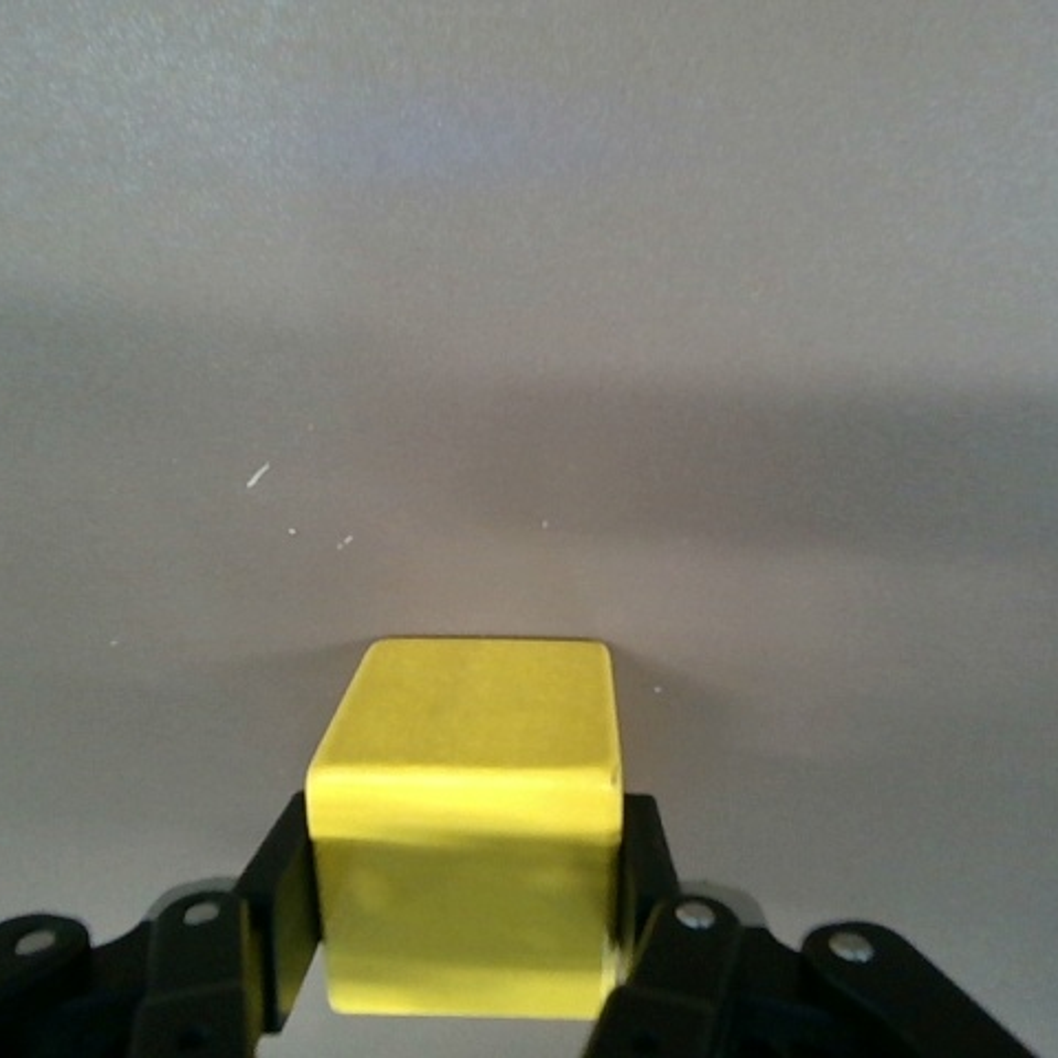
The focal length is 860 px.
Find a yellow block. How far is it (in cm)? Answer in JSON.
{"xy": [463, 856], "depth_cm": 13.2}
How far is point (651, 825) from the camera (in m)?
0.142
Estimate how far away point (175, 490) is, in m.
0.170
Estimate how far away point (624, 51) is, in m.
0.143
